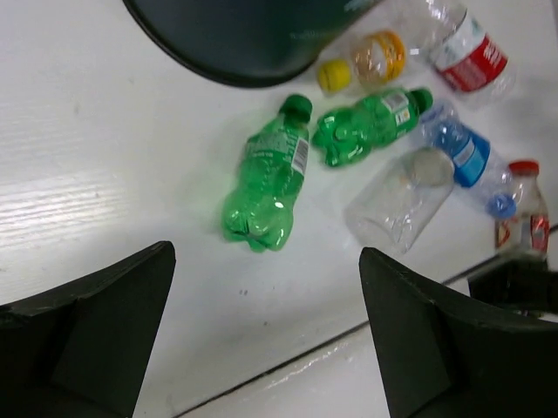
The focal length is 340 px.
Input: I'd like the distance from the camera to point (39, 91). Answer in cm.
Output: Approximately 25.8 cm.
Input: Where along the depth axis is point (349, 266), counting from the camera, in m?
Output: It's roughly 0.385 m from the lens.
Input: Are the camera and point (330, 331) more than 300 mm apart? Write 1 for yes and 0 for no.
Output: 1
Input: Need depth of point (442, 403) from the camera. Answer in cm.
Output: 7.7 cm.
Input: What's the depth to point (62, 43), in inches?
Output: Its depth is about 10.5 in.
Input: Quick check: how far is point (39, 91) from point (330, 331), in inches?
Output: I get 13.5 in.
